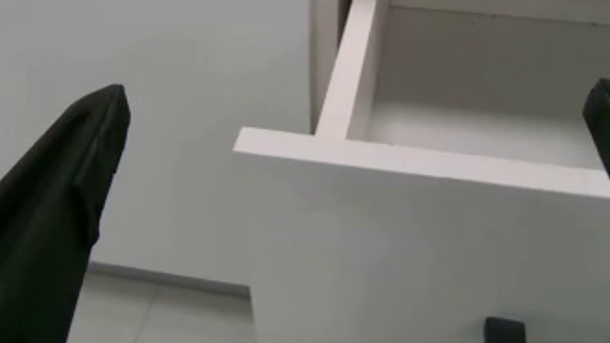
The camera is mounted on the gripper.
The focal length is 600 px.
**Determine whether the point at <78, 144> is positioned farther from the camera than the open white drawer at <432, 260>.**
No.

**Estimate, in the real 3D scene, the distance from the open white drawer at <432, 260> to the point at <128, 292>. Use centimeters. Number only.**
59.6

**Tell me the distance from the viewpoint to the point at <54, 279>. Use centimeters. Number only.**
9.4

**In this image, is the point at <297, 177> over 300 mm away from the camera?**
No.

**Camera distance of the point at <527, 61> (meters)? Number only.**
0.594

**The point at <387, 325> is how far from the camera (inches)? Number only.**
13.0

